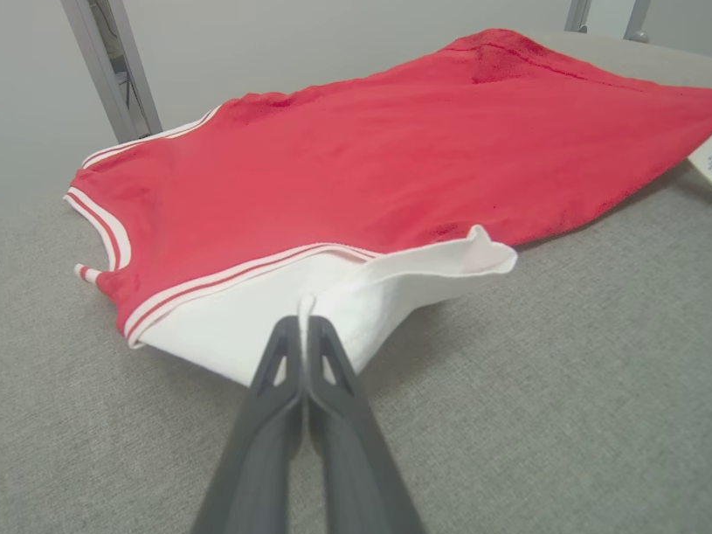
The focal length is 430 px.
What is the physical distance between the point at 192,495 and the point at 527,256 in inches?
7.84

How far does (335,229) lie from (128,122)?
521 mm

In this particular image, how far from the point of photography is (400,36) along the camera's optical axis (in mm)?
808

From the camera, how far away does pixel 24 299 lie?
221mm

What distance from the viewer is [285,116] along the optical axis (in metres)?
0.380

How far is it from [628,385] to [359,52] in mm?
735

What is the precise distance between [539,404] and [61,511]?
190 millimetres

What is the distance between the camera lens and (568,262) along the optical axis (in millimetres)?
239

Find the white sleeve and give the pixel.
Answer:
(242, 332)

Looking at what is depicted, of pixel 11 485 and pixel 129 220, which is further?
pixel 129 220

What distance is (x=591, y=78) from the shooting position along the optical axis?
0.377 metres

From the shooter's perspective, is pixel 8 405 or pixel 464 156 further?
pixel 464 156

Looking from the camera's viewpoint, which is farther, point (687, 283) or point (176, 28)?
point (176, 28)

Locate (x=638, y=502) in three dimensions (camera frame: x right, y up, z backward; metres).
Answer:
(0.101, -0.084, -0.154)

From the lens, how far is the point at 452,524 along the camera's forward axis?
145mm

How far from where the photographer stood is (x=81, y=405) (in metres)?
0.168

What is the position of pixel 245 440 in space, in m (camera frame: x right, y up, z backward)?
(-0.018, -0.029, -0.067)

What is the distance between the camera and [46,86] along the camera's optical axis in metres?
0.528
